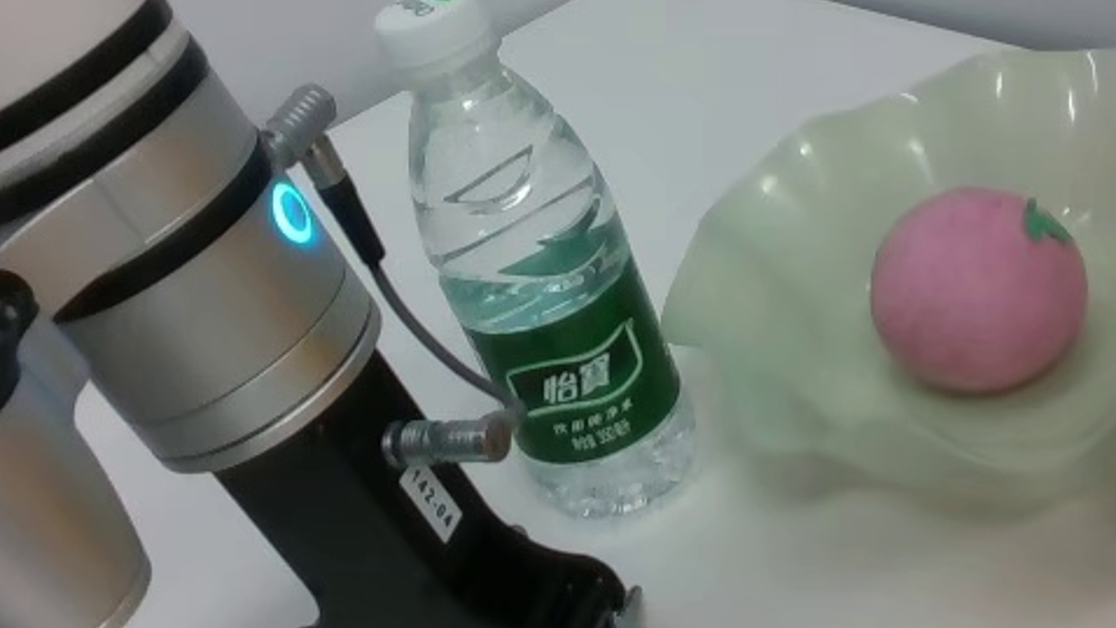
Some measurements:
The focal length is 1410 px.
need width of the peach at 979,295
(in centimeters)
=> 6.3 centimeters
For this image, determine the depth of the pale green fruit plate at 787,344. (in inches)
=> 18.5 inches
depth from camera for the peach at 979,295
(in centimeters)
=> 41.9 centimeters
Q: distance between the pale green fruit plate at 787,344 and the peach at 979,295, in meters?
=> 0.072 meters
